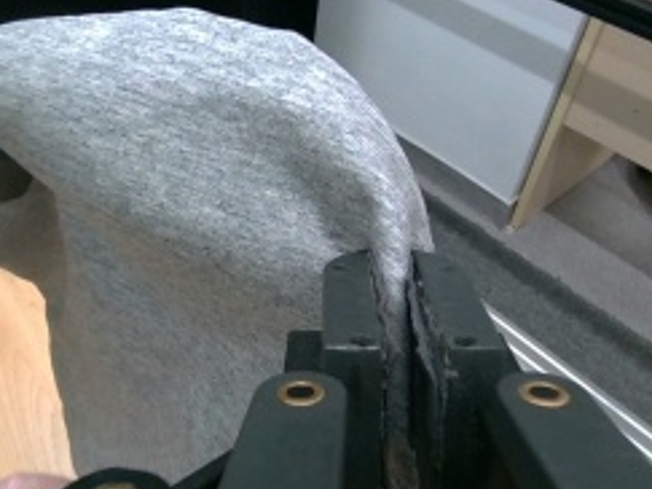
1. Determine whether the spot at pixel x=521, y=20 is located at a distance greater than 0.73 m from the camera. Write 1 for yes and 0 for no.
1
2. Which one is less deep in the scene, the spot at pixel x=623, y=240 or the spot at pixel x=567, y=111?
the spot at pixel x=567, y=111
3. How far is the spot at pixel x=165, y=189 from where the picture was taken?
0.11 m
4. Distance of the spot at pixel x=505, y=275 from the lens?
1.39 m
